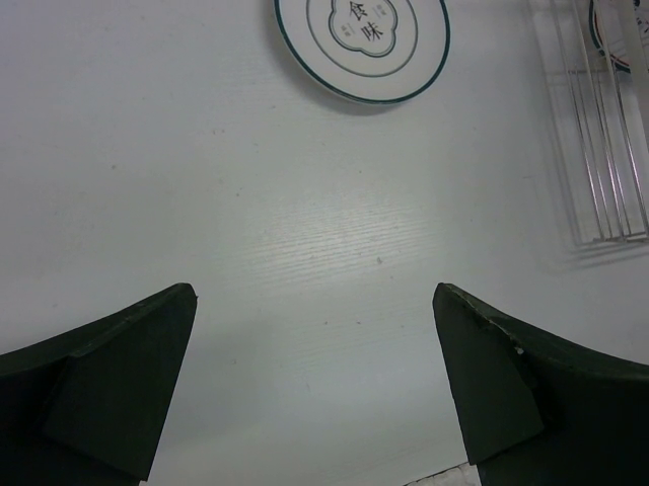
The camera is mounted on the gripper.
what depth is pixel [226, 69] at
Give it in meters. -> Around 0.347 meters.
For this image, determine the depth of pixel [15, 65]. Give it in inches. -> It's about 11.9 inches away.
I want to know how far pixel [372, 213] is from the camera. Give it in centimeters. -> That's 37.2 centimeters.
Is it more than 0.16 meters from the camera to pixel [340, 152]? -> Yes
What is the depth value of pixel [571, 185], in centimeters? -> It's roughly 44.4 centimeters from the lens.
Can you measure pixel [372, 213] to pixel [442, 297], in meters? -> Approximately 0.238 meters.
